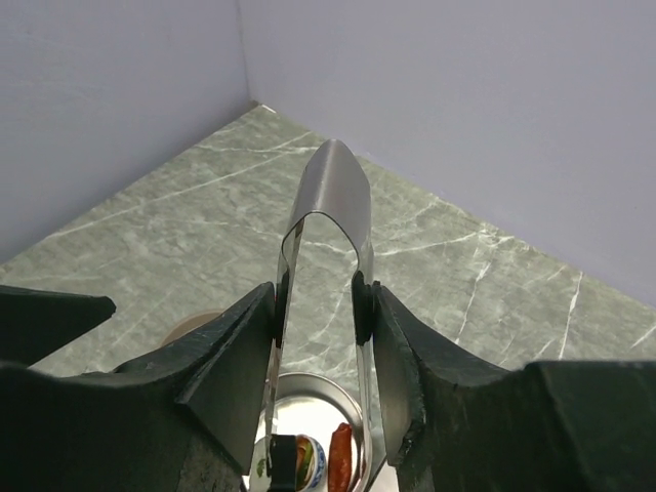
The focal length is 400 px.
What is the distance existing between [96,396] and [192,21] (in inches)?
24.28

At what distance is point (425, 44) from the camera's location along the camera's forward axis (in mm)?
438

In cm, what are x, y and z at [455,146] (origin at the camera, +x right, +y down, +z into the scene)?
(14.5, -11.8, 48.8)

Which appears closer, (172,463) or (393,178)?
(172,463)

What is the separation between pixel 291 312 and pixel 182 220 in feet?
0.64

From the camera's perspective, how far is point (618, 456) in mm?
29

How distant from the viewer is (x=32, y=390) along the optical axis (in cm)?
3.8

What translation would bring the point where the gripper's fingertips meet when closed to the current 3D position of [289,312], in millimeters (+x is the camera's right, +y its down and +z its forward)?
(-44, 55, 283)

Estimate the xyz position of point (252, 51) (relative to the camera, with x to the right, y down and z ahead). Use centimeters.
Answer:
(-12.9, -29.8, 62.2)

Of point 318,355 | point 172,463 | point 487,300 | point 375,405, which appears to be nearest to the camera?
point 172,463

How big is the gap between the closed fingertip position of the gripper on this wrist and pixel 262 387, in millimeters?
40

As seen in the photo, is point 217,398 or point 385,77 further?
point 385,77

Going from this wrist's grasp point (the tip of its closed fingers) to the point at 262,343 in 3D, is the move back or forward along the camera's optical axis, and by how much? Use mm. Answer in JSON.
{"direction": "back", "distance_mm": 23}

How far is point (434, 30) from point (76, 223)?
1.596 ft

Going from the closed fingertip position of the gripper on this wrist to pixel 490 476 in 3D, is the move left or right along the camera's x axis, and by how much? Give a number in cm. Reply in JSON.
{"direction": "right", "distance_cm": 2.2}

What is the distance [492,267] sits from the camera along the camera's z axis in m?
0.47

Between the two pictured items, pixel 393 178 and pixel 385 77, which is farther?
pixel 393 178

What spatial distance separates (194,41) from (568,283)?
0.58m

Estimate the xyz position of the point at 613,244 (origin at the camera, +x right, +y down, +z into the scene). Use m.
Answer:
(0.299, 0.001, 0.429)

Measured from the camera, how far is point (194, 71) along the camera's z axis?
0.58 m

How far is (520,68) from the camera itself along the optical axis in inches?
15.33

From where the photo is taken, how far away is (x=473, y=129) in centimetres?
46.1

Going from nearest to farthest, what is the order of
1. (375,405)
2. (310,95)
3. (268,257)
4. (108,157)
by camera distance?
(375,405), (268,257), (108,157), (310,95)

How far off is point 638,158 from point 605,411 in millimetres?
436

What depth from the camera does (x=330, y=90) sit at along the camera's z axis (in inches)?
22.32

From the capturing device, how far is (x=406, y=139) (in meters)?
0.53

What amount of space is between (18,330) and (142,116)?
0.42 metres
